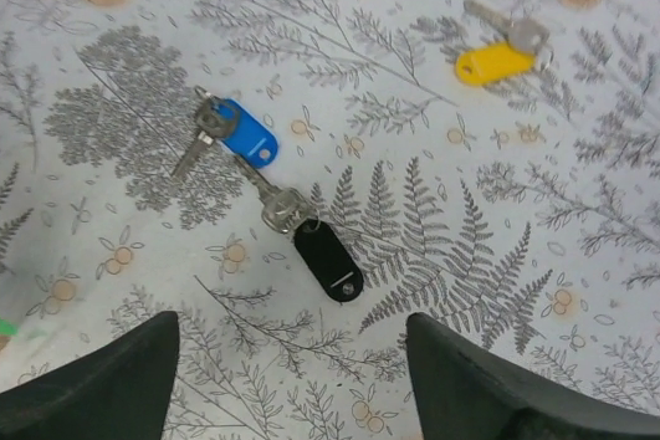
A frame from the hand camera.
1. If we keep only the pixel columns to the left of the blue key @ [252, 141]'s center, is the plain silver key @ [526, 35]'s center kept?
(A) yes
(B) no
B
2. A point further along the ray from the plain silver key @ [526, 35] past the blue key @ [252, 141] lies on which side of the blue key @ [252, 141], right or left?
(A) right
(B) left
B
